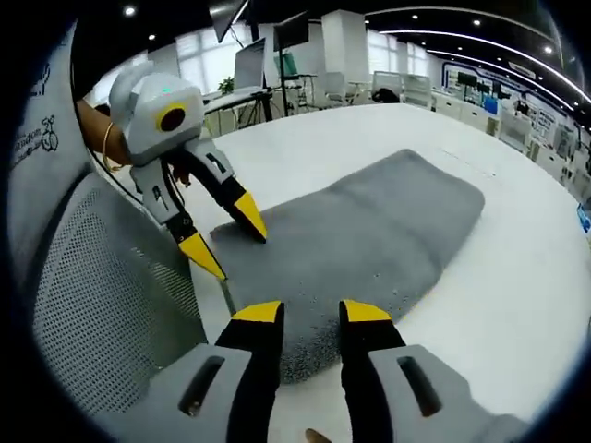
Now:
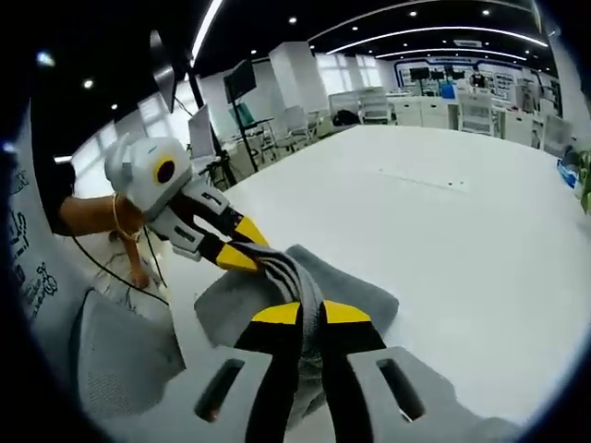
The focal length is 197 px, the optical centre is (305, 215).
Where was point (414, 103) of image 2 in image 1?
[456, 104]
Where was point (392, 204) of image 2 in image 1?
[445, 168]
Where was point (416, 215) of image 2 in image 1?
[466, 183]
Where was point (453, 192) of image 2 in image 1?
[495, 180]
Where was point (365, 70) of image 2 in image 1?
[413, 59]
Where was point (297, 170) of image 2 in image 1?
[346, 119]
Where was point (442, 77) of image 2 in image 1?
[488, 92]
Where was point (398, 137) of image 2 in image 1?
[440, 123]
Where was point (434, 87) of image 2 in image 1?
[477, 98]
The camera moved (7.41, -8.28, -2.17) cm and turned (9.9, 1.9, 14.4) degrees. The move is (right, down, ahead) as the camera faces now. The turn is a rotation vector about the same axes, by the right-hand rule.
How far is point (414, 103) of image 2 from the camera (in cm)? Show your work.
In image 1: (456, 104)
Lens distortion: too large to triangulate
Estimated depth ~ 202.5 cm
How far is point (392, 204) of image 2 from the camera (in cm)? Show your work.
In image 1: (445, 168)
Lens distortion: too large to triangulate
Estimated depth ~ 36.3 cm
